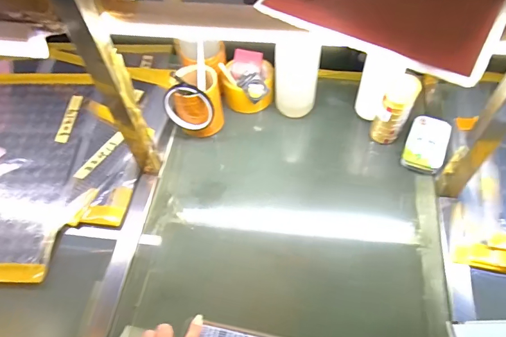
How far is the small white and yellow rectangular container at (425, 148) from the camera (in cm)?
66.5
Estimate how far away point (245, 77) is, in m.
0.688
